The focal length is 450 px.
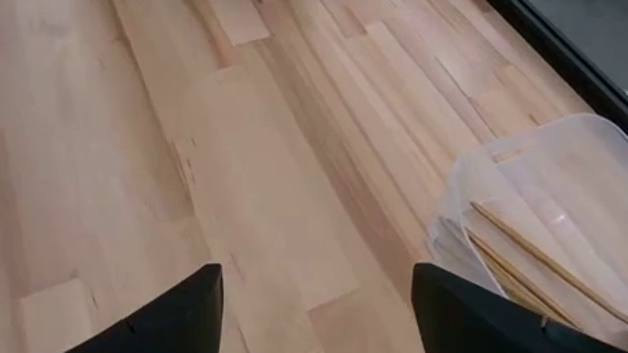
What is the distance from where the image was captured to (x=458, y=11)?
51.4cm

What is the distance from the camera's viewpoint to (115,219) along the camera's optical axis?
1.084ft

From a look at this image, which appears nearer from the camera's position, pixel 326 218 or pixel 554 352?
pixel 554 352

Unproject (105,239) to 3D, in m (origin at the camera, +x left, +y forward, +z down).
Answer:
(0.155, 0.321, 0.047)

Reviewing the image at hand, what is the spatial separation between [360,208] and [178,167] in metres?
0.152

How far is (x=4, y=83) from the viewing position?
1.275 ft

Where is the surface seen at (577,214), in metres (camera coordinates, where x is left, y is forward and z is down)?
(-0.218, 0.385, 0.032)

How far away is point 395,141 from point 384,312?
155 millimetres

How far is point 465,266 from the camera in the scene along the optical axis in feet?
1.132

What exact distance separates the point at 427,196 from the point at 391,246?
58 mm

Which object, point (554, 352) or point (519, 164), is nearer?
point (554, 352)

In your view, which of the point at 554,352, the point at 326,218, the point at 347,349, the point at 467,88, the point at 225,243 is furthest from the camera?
the point at 467,88

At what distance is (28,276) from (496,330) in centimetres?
32.6

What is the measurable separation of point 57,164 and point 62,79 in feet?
0.312

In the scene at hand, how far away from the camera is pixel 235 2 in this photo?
1.577 feet

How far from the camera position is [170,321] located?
0.070 metres

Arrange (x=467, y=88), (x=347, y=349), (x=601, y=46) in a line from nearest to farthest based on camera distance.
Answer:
1. (x=347, y=349)
2. (x=467, y=88)
3. (x=601, y=46)

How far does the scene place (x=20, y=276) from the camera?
29.9cm

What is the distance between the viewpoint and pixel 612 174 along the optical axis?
0.413m

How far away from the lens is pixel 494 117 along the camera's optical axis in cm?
43.4

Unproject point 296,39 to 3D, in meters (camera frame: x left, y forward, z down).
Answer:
(0.019, 0.461, -0.138)

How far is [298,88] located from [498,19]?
0.817 feet
